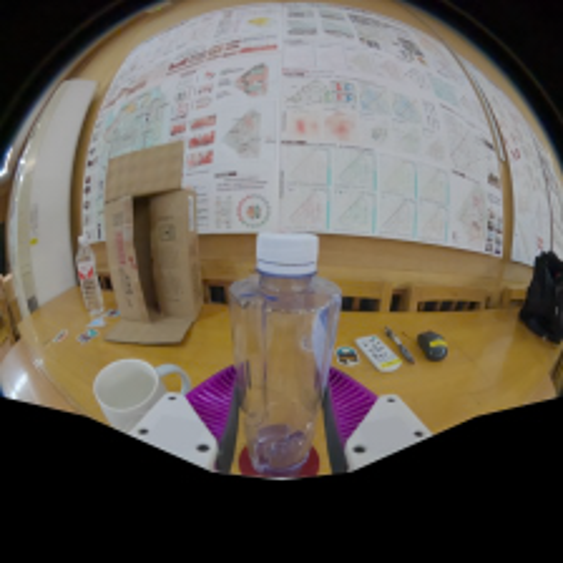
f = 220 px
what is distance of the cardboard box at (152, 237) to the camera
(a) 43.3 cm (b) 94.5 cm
a
